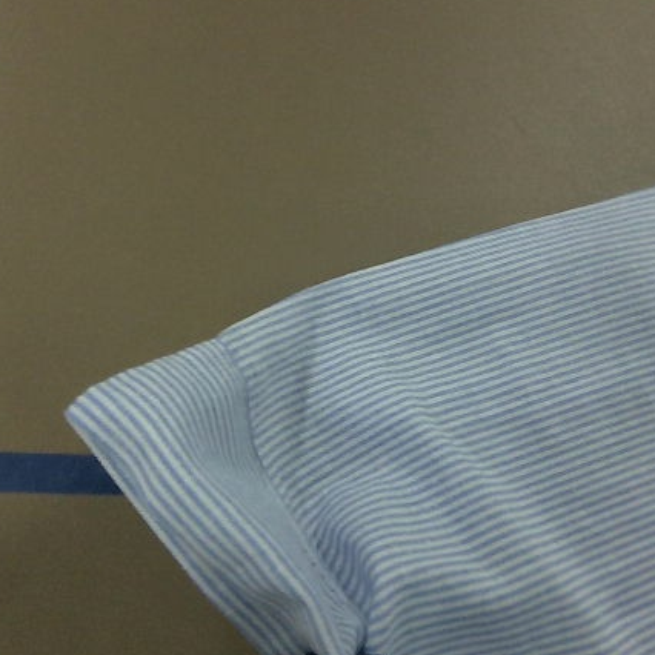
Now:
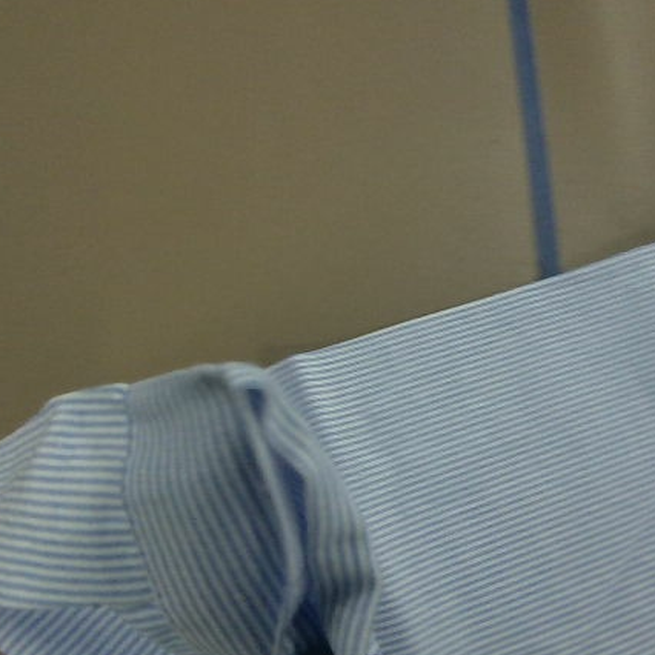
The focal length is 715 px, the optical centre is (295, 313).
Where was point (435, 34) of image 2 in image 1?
out of view
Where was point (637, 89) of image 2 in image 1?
out of view
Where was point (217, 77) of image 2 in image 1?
out of view
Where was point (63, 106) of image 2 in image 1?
out of view
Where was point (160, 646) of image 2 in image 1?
out of view
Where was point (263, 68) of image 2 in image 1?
out of view
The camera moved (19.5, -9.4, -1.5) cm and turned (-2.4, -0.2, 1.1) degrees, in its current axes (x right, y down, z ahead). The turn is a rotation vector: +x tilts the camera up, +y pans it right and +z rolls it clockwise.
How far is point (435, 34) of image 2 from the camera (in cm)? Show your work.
Same point in image 1: out of view, so can't triangulate
Depth by eye ≈ 33.2 cm
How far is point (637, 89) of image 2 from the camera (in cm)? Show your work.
Same point in image 1: out of view, so can't triangulate
Depth by eye ≈ 33.5 cm
